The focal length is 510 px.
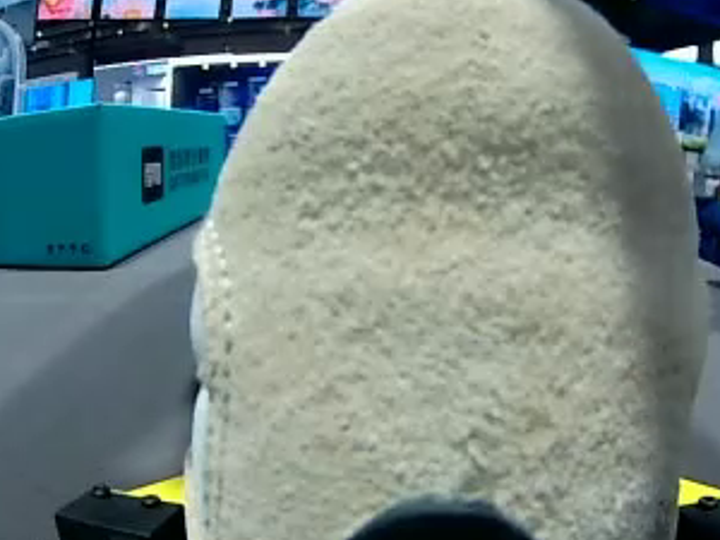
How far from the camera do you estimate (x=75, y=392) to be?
8.12 inches

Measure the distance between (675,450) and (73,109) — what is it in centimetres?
45.2

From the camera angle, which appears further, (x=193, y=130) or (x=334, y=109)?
(x=193, y=130)

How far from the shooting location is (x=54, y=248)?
39.8 centimetres

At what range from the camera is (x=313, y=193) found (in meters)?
0.06

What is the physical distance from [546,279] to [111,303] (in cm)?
33.5

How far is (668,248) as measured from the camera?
5.6 centimetres

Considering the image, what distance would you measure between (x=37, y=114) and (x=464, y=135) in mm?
447

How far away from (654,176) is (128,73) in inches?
232.02

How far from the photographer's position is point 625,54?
0.06 meters

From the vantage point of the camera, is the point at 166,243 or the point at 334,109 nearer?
the point at 334,109

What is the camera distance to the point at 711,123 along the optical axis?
2.11m

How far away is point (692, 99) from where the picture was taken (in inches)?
84.41

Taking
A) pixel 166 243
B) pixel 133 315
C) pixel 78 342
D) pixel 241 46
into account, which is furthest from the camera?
pixel 241 46

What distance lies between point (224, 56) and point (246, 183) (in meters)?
5.48

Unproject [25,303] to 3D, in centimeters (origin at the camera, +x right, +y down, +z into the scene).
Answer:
(-25.2, 2.2, 31.8)

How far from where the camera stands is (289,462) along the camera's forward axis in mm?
56

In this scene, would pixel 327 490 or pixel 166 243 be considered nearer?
pixel 327 490

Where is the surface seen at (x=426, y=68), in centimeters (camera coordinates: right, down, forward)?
(0.7, -2.4, 5.7)

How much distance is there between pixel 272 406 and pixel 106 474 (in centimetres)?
13.7

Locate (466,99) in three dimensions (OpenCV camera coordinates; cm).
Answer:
(1.2, -2.0, 5.6)

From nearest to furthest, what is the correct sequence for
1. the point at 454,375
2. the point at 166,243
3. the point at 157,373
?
the point at 454,375 → the point at 157,373 → the point at 166,243

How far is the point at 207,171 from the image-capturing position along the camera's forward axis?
658 mm
